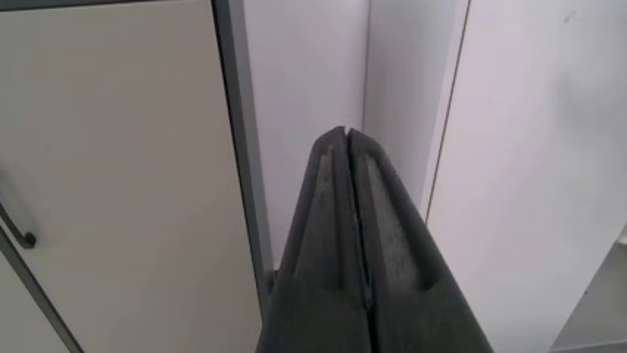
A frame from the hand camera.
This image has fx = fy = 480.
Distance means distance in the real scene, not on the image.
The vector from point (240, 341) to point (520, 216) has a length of 29 centimeters.
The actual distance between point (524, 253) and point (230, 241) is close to 27 centimeters.
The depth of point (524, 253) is 45 centimeters.
